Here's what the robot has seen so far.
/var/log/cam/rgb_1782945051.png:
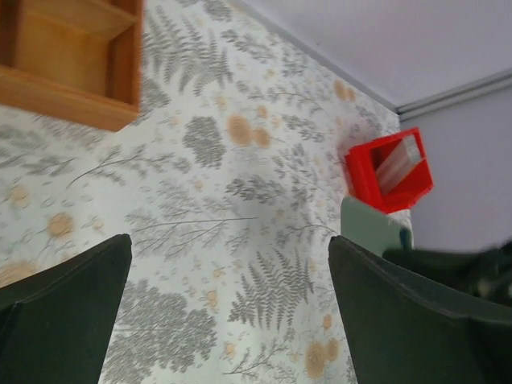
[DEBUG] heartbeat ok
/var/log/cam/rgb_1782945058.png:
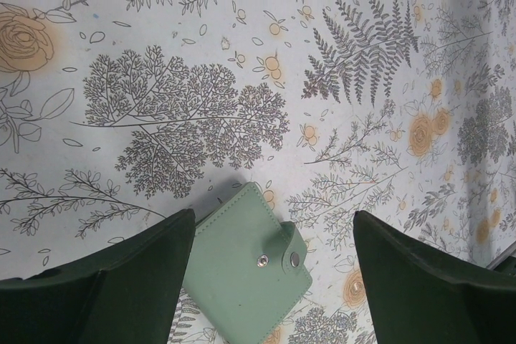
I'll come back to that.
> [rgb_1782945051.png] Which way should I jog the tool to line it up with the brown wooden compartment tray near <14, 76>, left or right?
left
